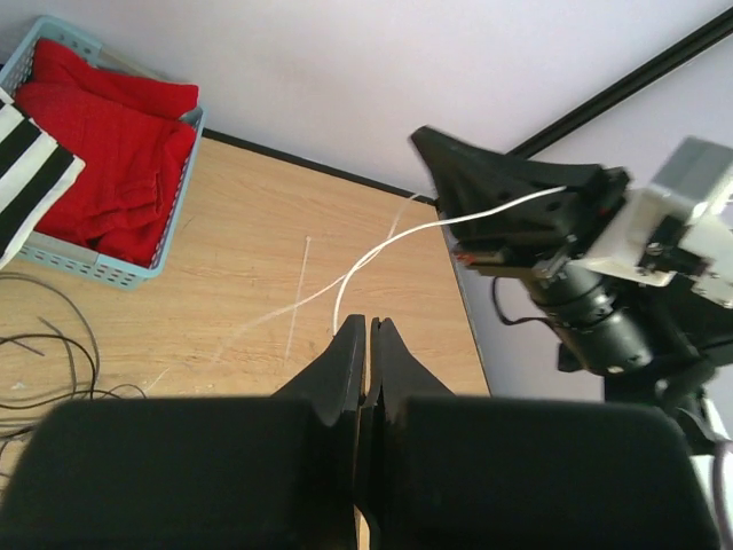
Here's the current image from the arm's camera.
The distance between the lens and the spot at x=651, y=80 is 866 millimeters.
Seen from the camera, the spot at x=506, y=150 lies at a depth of 1039 millimeters.
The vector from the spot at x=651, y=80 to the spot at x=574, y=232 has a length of 854 millimeters.
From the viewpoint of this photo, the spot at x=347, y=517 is 70 millimeters away.
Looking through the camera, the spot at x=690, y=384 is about 274 millimeters away.
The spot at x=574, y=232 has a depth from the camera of 234 millimeters.
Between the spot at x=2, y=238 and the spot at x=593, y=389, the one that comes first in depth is the spot at x=2, y=238.
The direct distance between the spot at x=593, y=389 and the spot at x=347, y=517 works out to 951 millimeters.
